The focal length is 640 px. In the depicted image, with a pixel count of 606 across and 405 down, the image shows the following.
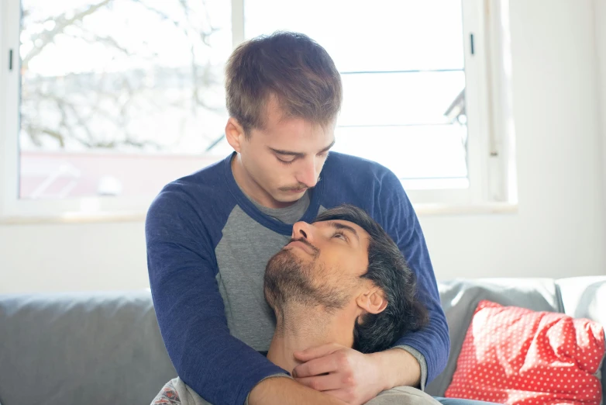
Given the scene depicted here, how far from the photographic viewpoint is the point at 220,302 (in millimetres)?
1414

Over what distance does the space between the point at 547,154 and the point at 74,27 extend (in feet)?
7.91

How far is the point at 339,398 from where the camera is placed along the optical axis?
1.22 metres

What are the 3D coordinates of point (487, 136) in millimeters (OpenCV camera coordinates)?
(927, -332, 3227)

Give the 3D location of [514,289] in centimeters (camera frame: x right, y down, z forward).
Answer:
(86, 35, 263)

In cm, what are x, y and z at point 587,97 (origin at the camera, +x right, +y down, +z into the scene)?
(135, -50, 304)

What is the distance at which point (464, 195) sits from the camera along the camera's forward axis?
3.23 meters

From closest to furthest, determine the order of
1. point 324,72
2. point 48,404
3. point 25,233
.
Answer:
1. point 324,72
2. point 48,404
3. point 25,233

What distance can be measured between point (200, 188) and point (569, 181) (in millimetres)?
2029

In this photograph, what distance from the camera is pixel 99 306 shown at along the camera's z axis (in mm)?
2535

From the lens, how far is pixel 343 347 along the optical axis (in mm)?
1327

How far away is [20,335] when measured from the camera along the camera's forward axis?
246 cm

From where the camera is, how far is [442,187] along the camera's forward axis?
325cm

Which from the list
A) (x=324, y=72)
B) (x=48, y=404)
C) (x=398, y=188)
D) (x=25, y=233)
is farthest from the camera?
(x=25, y=233)

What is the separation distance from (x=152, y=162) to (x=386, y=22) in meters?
1.40

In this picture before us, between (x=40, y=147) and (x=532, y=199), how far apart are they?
241 centimetres

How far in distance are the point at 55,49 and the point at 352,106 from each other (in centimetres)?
154

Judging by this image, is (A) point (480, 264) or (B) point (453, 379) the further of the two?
(A) point (480, 264)

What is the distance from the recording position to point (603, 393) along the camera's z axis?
2256 mm

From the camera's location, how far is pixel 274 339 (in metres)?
1.51

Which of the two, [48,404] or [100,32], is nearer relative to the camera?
[48,404]

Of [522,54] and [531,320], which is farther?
[522,54]

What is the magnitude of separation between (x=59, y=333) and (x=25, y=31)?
1.63 metres
